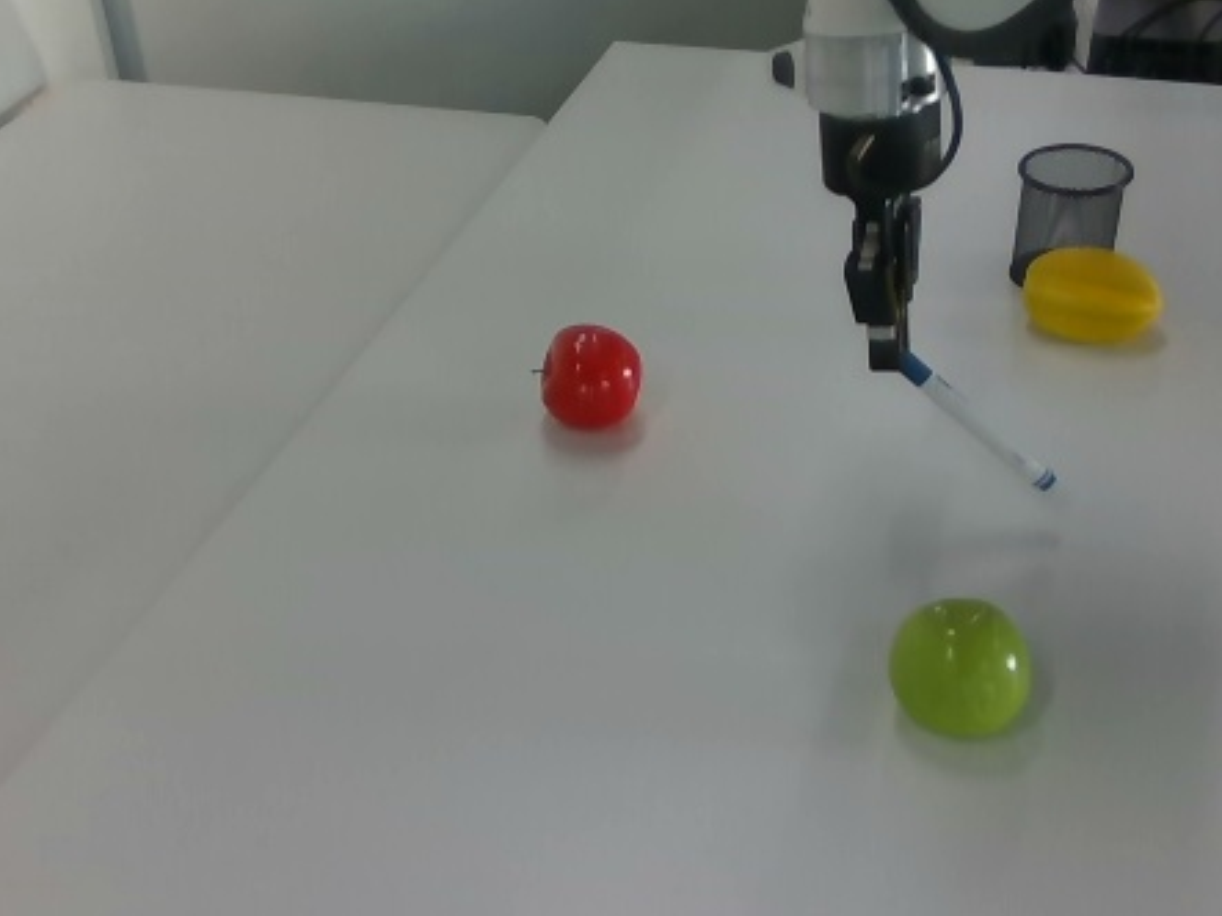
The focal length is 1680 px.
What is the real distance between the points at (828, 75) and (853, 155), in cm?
5.2
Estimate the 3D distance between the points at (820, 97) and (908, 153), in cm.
6.4
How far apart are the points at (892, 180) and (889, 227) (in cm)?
3.0
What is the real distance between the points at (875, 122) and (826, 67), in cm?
6.9
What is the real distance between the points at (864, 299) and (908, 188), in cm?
7.3
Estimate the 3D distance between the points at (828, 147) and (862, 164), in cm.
2.7
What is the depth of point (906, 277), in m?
1.08
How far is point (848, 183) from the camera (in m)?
1.05
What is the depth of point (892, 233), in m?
1.06
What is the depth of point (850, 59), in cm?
100.5
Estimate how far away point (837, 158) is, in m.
1.05
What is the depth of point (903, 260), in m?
1.08
